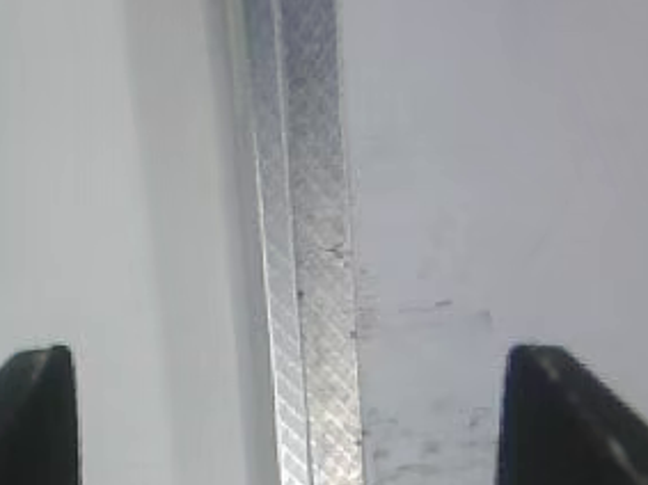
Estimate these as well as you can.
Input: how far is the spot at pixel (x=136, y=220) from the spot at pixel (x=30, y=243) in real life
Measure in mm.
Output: 18
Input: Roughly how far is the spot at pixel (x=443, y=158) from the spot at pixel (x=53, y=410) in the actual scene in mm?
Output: 107
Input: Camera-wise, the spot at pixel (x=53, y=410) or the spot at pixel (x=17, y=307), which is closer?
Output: spot at pixel (x=53, y=410)
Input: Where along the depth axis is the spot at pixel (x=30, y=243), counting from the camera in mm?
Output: 189
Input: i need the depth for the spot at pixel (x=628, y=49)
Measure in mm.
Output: 200
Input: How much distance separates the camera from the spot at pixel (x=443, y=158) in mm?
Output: 198
